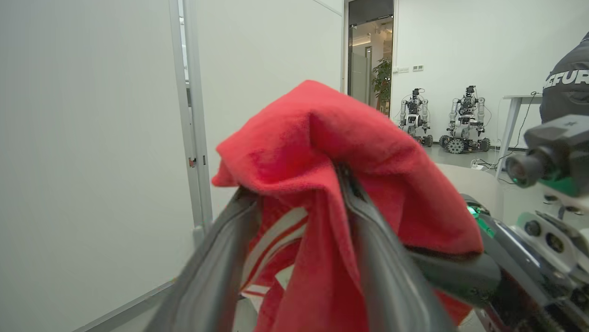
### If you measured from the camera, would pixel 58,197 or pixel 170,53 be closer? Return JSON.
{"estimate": "pixel 58,197"}

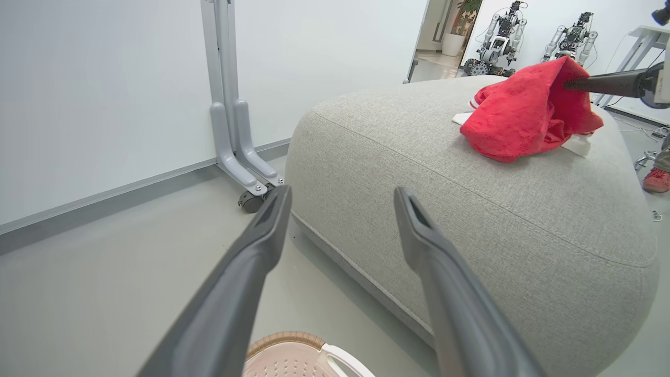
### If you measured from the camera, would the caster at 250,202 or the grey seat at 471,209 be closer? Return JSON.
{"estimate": "grey seat"}

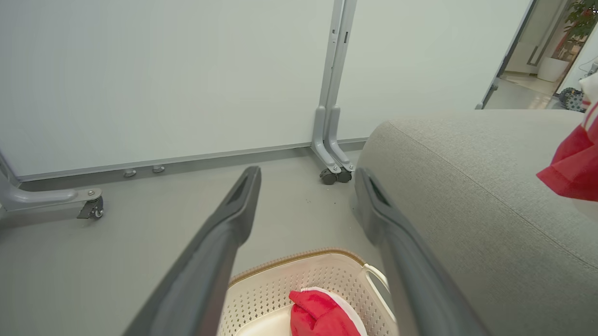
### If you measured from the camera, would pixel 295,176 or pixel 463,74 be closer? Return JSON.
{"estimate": "pixel 295,176"}

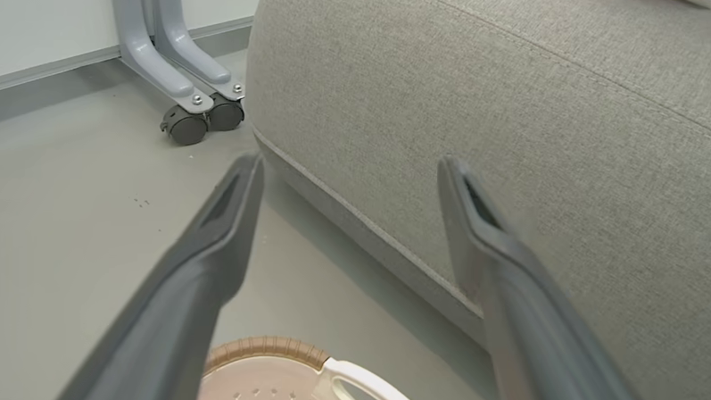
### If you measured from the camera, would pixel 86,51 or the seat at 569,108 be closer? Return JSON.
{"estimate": "seat at 569,108"}

